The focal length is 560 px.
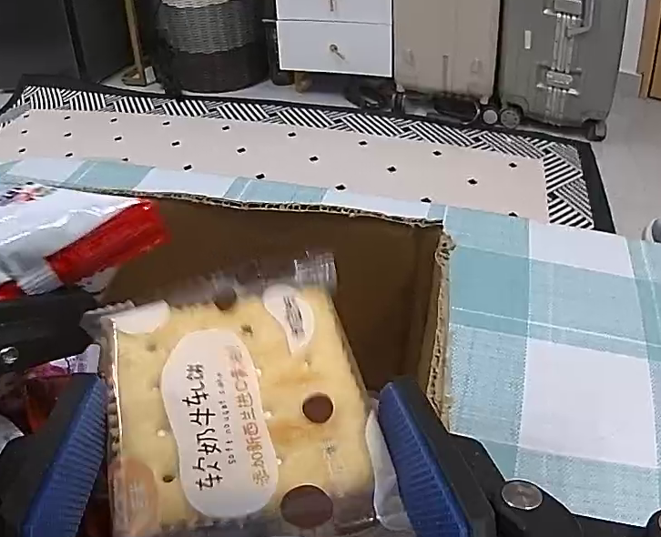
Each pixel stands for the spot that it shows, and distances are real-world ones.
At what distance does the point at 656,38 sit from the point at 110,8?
223.9cm

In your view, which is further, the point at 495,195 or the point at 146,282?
the point at 495,195

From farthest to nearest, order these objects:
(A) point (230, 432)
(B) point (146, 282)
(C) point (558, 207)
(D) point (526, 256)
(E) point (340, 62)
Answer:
(E) point (340, 62)
(C) point (558, 207)
(D) point (526, 256)
(B) point (146, 282)
(A) point (230, 432)

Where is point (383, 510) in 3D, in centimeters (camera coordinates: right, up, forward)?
(1.2, -4.8, 10.5)

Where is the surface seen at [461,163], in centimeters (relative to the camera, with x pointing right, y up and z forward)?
(38.1, 29.6, 156.4)

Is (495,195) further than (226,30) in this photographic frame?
No

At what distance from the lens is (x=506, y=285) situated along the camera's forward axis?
37.4 cm

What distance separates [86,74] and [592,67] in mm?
1864

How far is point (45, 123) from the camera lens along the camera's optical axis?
6.139 ft

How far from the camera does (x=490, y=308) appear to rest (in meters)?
0.358

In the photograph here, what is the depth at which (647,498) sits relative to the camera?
0.245 meters

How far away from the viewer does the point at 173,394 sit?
0.116m

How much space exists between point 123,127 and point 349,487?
6.246ft

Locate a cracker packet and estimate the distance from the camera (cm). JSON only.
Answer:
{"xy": [241, 439], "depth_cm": 10.9}

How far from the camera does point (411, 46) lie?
167.4cm

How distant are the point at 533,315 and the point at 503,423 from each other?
0.092 metres

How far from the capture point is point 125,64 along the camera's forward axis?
2136 millimetres

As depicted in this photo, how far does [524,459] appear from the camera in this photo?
27.0 centimetres
